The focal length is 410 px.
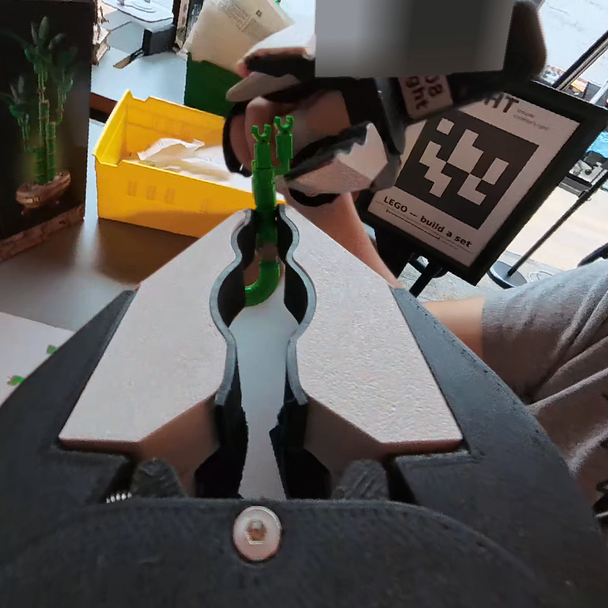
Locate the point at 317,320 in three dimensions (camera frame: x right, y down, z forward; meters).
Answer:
(0.002, 0.002, 0.088)

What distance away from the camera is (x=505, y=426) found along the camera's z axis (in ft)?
0.24

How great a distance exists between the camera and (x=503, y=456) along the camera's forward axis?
0.225ft

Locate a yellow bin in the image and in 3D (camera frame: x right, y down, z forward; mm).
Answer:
[162, 177], at (-175, -159, 473)

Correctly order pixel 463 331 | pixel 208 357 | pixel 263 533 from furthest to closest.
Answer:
pixel 463 331 → pixel 208 357 → pixel 263 533

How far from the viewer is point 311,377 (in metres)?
0.08

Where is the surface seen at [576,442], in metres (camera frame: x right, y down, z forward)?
(0.211, 0.103, 0.361)

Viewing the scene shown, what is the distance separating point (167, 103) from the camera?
1.932 feet

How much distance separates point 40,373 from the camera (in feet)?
0.24

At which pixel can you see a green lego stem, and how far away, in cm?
(265,166), 13.1 cm

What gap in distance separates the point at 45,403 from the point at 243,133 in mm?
200

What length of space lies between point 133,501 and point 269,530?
0.72 inches

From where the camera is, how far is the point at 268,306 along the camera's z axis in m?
0.54

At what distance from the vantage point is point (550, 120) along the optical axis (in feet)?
1.76

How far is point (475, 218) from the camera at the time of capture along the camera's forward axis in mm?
657

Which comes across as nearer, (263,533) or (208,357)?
(263,533)

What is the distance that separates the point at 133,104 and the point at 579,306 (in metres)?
0.62

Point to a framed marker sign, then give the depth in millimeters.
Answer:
(468, 182), 630 millimeters

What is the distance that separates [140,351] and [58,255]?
1.505 feet
